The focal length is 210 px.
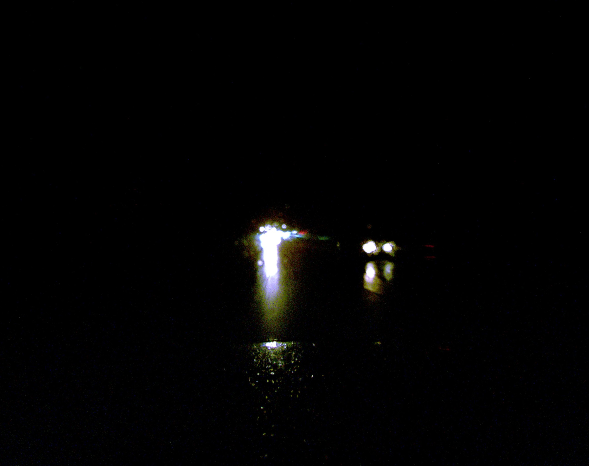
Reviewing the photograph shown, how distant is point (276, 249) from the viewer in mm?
19629

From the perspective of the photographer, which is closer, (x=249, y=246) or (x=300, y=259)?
(x=300, y=259)

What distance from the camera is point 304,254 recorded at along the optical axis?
603 inches

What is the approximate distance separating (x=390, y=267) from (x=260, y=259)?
7.68 metres

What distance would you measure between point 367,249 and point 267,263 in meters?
6.56

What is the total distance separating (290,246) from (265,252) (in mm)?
6321

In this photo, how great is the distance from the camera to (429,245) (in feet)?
55.3

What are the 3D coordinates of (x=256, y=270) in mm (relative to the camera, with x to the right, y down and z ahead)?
(-1843, 1631, 9680)

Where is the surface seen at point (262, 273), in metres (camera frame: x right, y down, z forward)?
(-1.43, 1.64, 8.86)

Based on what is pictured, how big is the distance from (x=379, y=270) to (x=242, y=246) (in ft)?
53.7

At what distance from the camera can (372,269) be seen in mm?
9182

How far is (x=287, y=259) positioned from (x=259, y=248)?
913 centimetres

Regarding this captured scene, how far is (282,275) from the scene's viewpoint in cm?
831

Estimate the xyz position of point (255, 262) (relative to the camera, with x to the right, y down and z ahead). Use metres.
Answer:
(-2.36, 1.59, 12.27)

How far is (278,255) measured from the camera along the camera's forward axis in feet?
49.5

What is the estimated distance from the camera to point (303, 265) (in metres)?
10.6

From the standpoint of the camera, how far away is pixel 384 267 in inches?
386

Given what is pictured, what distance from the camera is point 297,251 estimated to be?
18.2 meters

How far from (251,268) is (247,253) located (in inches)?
263
